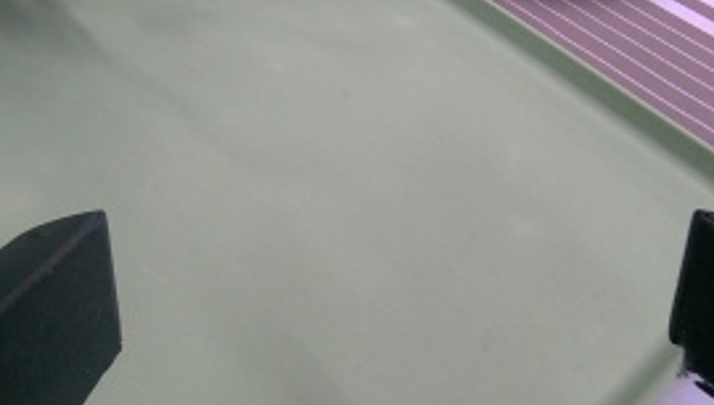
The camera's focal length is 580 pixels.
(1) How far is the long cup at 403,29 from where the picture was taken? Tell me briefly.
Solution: I'd need a view that shows the long cup, and this one doesn't.
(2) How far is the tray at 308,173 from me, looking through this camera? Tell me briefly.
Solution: Maybe 23.7 cm.
